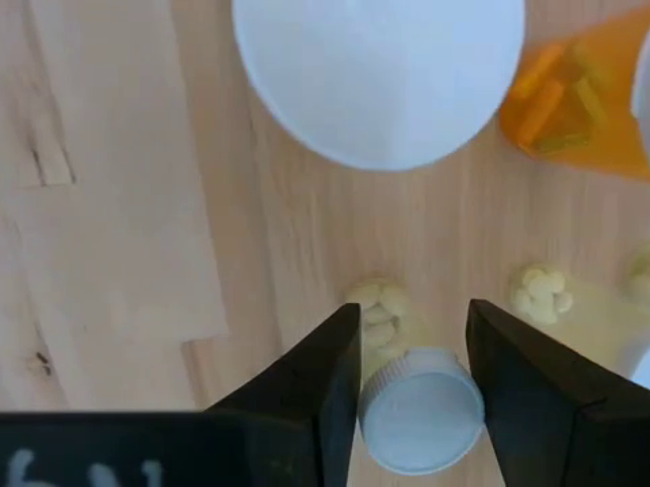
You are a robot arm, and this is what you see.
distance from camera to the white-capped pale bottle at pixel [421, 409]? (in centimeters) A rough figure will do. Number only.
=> 9
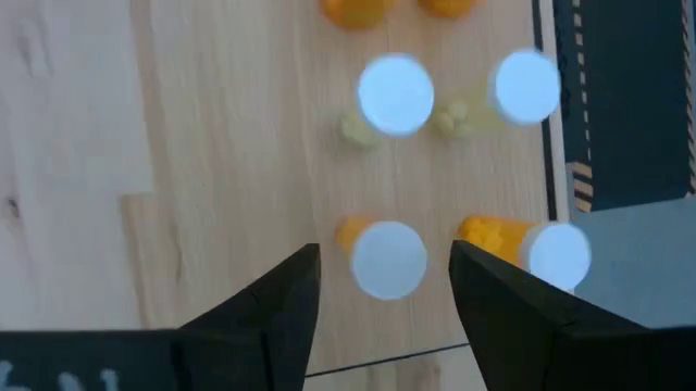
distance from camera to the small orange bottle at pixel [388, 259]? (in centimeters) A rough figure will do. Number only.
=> 12
